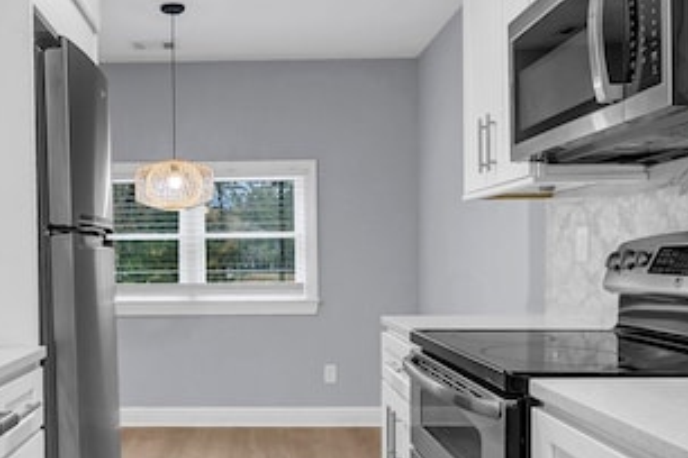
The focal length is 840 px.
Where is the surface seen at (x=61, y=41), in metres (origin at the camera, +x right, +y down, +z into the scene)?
(-0.77, -0.51, 2.25)

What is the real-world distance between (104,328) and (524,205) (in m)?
2.06

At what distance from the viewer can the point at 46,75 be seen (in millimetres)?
2146

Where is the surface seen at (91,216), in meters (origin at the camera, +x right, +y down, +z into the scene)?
(-0.71, -0.04, 2.31)

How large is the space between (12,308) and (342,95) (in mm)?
3950

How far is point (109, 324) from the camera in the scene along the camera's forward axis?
2.46m

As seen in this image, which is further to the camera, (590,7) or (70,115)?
(70,115)

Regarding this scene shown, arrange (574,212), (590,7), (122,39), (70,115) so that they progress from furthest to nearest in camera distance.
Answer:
(122,39) → (574,212) → (70,115) → (590,7)

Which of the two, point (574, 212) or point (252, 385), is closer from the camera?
point (574, 212)

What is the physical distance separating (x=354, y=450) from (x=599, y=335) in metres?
2.90

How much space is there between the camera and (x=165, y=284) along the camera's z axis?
221 inches

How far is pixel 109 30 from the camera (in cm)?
478

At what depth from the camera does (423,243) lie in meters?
5.63

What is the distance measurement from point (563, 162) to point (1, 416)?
5.55 feet

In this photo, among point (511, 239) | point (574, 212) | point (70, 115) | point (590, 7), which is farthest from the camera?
point (511, 239)

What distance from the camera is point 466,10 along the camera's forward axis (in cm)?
321

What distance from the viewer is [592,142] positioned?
2.11 metres

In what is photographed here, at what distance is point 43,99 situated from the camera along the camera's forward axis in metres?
2.14

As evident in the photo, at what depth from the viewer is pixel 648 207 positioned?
251 cm

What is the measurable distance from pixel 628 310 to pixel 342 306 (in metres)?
3.43

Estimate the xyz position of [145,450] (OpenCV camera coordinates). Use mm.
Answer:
(-1167, 1304, 4763)

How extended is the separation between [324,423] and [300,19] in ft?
8.56

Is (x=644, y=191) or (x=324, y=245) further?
(x=324, y=245)
